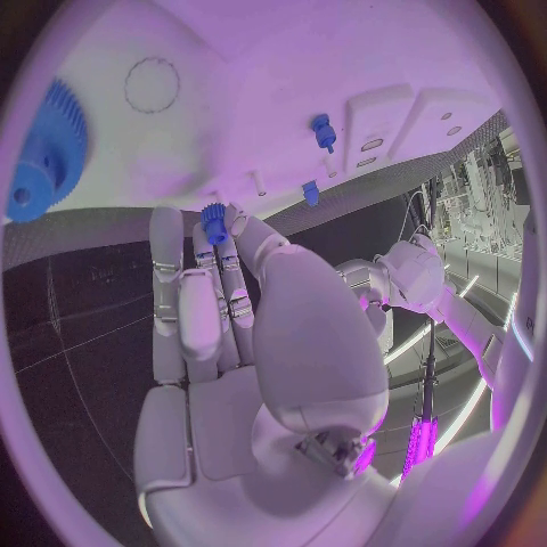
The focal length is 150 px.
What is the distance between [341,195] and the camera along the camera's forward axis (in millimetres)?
304

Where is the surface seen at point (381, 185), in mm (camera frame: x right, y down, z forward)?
(268, -168, 286)

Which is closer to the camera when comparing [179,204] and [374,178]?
[179,204]

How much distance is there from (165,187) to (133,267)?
1.935 ft

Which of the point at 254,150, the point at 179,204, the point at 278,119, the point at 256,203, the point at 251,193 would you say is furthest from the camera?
the point at 256,203

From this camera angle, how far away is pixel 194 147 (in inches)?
2.97

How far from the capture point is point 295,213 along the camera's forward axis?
1.129 feet

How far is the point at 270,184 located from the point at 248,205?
0.172 ft

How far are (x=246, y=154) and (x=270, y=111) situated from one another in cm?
3.7

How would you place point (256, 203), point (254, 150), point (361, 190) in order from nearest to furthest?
point (254, 150) < point (256, 203) < point (361, 190)

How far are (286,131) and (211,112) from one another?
54 mm

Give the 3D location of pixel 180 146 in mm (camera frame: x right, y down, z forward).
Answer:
(-52, -59, 69)

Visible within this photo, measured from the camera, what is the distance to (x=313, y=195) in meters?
0.188

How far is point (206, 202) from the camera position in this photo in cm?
15.0

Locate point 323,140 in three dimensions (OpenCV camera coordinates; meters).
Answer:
(0.037, -0.072, 0.086)

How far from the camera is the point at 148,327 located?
496 mm

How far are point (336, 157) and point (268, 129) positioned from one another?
96 mm

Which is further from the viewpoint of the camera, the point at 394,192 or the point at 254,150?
the point at 394,192

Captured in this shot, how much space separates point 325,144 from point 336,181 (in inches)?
5.76

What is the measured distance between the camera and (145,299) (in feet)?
1.656

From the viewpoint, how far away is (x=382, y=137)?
9.7cm

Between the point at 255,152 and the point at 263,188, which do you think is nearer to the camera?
the point at 255,152

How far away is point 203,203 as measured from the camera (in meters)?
0.149
